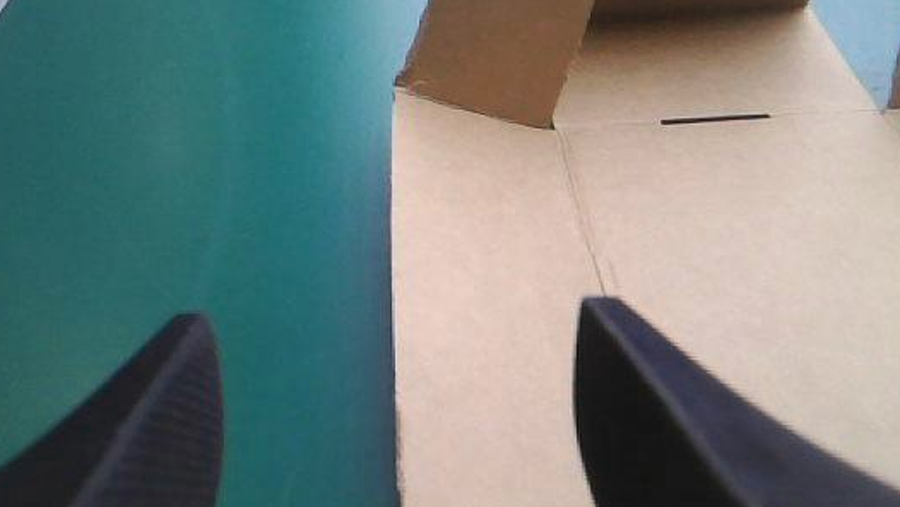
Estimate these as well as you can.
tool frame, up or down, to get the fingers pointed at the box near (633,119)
down
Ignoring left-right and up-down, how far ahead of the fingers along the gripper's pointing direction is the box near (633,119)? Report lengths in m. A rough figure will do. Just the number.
0.36
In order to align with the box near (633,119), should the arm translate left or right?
right
